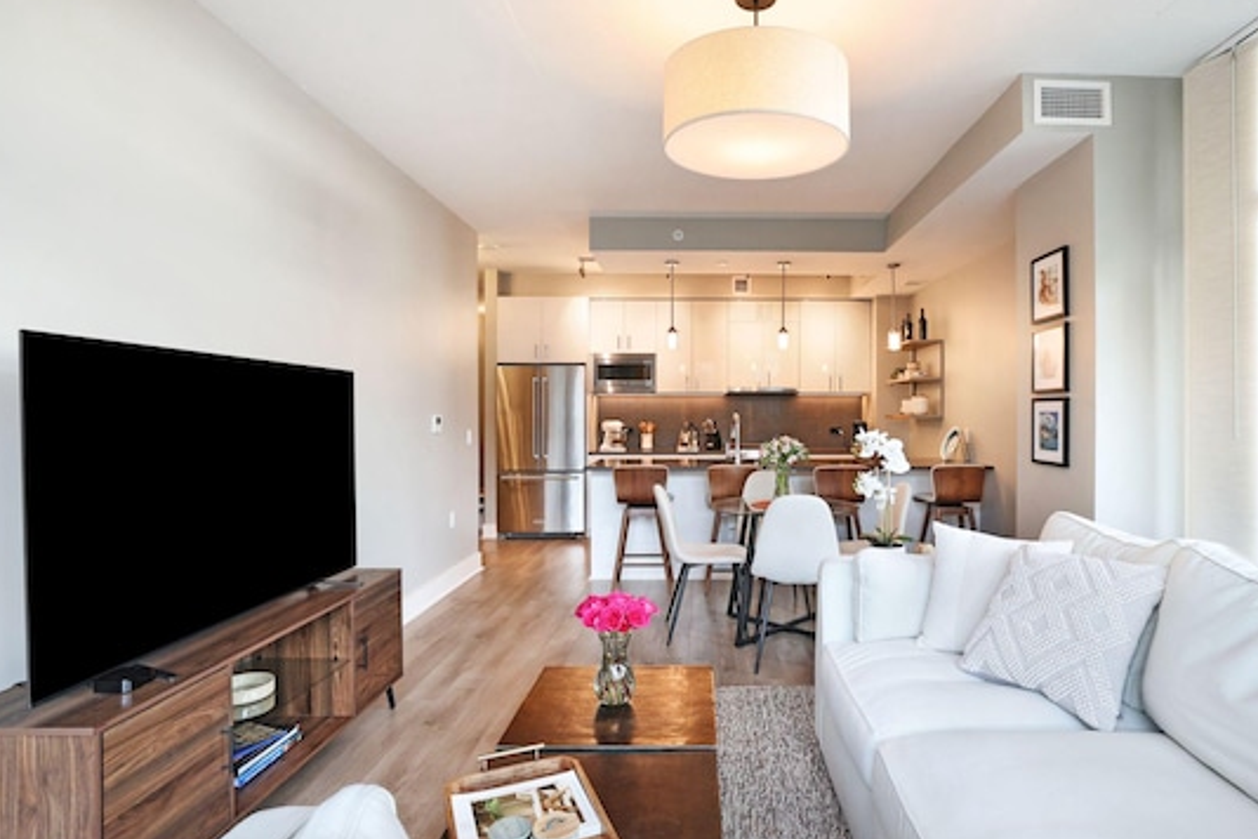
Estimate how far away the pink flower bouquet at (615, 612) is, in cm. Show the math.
Edge pixels: (573, 613), (657, 611)
Real size ≈ 23.4 cm
Apparent size = √((657 - 573)² + (613 - 611)²) = 84 px
Focal length ≈ 700 px
Depth = focal length × real size / apparent size = 700 × 23.4 / 84 = 195.0 cm
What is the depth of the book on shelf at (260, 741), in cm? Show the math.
Edge pixels: (232, 736), (297, 736)
Real size ≈ 20.5 cm
Apparent size = 297 - 232 = 65 px
Depth = focal length × real size / apparent size = 700 × 20.5 / 65 = 220.8 cm
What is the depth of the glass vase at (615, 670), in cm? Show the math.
Edge pixels: (614, 631), (613, 708)
Real size ≈ 21.8 cm
Apparent size = √((614 - 613)² + (708 - 631)²) = 77 px
Depth = focal length × real size / apparent size = 700 × 21.8 / 77 = 198.2 cm
